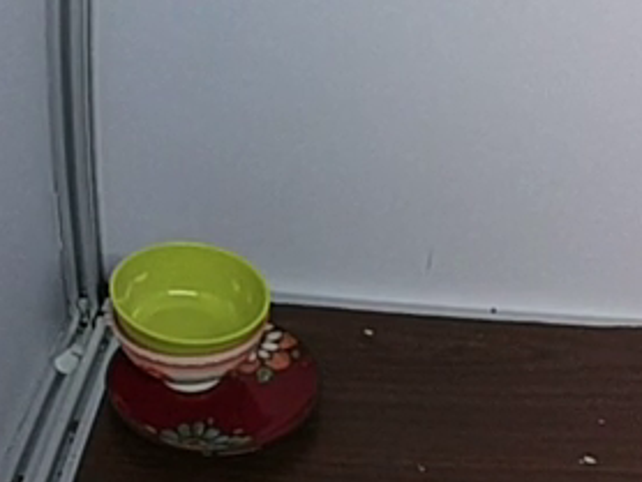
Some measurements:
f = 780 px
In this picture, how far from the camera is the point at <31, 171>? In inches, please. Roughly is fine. Roughly 22 in.
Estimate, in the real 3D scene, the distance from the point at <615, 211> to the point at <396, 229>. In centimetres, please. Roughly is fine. Around 19 cm, point to point.
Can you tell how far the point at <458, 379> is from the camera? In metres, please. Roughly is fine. I'd say 0.61 m.
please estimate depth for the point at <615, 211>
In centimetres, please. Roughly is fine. About 65 cm from the camera.
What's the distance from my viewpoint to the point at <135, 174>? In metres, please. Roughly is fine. The camera is 0.66 m from the point at <135, 174>.
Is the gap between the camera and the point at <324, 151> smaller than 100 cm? Yes.
